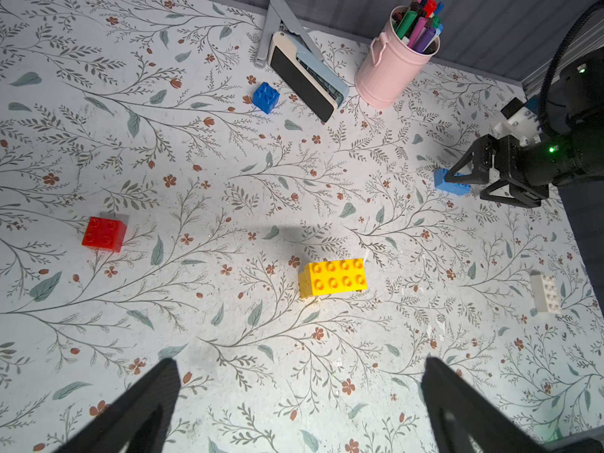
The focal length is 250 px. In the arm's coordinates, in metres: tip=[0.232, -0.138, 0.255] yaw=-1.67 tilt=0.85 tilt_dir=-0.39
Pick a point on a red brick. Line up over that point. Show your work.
Red brick: pixel (105, 234)
Going straight down, the gripper lands at: (238, 336)
Error right in the picture ≈ -0.156 m
Error up in the picture ≈ 0.102 m
Picture right, in the arm's axes = (cos(yaw), sin(yaw)) = (cos(-1.67), sin(-1.67)) = (-0.099, -0.995)
Picture up, in the arm's axes = (-sin(yaw), cos(yaw)) = (0.995, -0.099)
Move = error right × picture right + error up × picture up = -0.156 × (-0.099, -0.995) + 0.102 × (0.995, -0.099) = (0.117, 0.145) m
Target = tip + move = (0.232, -0.138) + (0.117, 0.145) = (0.349, 0.007) m
Distance to move = √(0.117² + 0.145²) = 0.186 m
Lined up before the move (within 0.02 m)? 0.186 ≥ 0.02, so no
